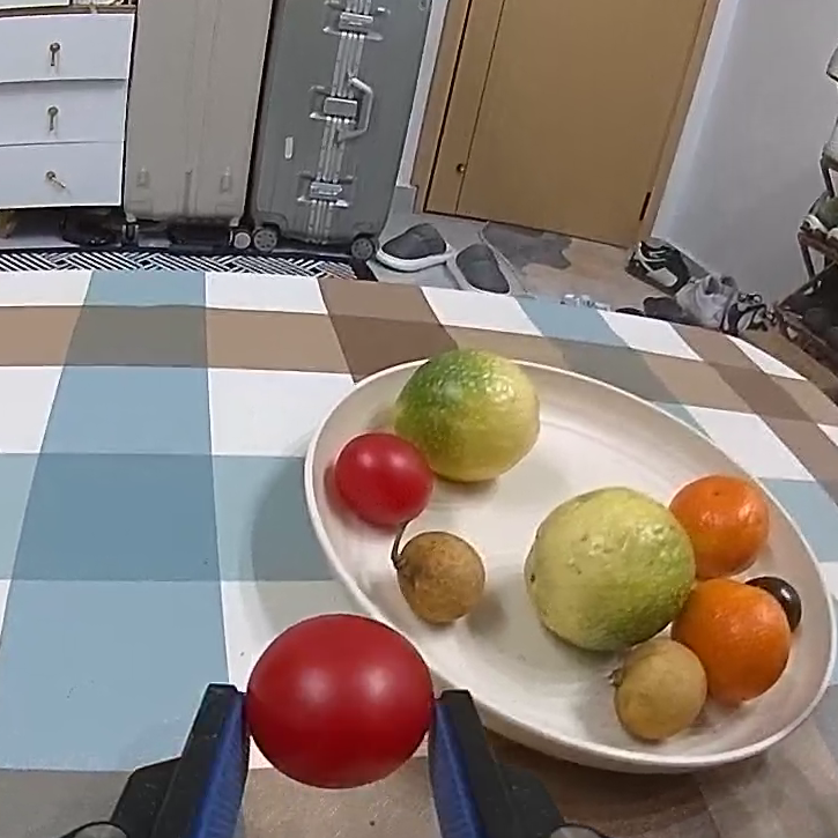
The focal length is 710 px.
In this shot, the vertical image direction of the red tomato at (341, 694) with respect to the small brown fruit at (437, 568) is down.
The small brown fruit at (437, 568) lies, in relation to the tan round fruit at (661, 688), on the left side of it in the image.
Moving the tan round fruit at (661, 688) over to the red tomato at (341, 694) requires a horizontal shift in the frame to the left.
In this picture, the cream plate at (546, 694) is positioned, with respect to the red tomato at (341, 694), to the right.
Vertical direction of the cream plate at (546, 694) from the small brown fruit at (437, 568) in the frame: down
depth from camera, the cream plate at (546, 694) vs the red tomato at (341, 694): farther
